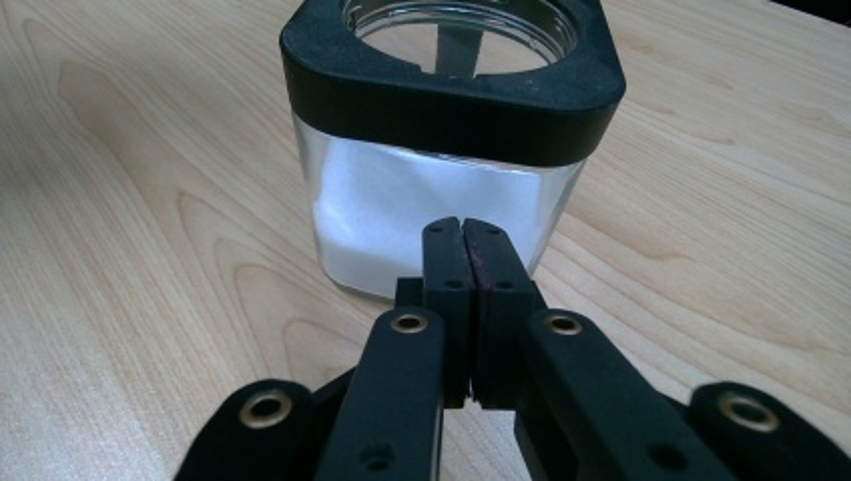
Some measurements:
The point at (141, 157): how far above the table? Around 0.0 centimeters.
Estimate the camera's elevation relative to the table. Around 12.5 centimeters.
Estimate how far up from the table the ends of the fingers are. Around 3.6 centimeters.
